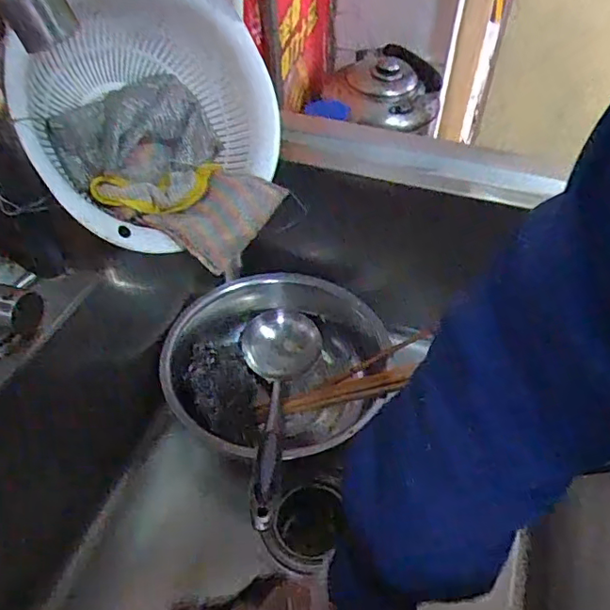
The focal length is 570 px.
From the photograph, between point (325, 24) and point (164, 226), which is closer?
point (164, 226)

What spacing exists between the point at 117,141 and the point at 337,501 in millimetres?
394

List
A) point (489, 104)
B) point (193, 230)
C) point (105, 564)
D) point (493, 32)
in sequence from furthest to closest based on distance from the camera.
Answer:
point (489, 104) → point (493, 32) → point (105, 564) → point (193, 230)

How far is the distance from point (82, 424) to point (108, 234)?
23.5cm

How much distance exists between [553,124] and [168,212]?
0.877 metres

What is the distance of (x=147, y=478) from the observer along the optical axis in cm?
57.3

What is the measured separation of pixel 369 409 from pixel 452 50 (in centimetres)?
83.4

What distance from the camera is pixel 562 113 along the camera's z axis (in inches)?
41.84

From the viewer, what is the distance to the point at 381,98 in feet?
3.416

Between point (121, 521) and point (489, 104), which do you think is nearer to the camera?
point (121, 521)

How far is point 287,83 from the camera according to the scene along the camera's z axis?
107.9 centimetres

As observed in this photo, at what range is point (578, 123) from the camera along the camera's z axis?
3.546ft

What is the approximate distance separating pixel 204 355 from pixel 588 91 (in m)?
0.896

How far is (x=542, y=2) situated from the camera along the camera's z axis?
0.929 m

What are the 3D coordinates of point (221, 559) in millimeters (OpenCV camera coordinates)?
(-80, 244, 544)

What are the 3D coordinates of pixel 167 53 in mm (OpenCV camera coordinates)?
(-122, -223, 504)

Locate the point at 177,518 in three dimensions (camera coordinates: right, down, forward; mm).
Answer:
(-125, 209, 559)

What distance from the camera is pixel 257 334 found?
66.8 centimetres

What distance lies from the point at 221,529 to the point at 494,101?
873mm

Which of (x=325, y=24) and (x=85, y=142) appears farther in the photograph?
(x=325, y=24)

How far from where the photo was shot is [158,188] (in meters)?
0.489

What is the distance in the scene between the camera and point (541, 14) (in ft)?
3.108

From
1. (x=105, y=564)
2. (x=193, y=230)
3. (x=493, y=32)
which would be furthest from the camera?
(x=493, y=32)
